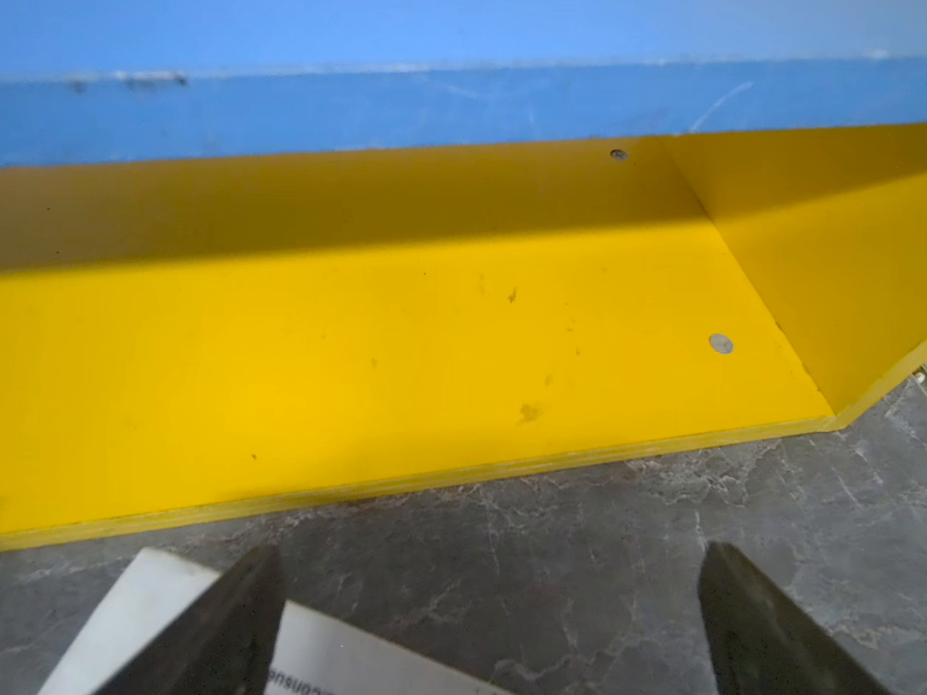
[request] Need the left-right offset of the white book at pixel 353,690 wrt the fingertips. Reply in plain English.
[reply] The horizontal offset in the image from the tool tip to the white book at pixel 353,690 is 1.1 inches to the left.
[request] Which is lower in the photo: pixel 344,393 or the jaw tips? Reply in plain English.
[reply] In the photo, the jaw tips appear lower than pixel 344,393.
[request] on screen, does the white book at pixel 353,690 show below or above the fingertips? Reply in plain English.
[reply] In the image, the white book at pixel 353,690 is below the fingertips.
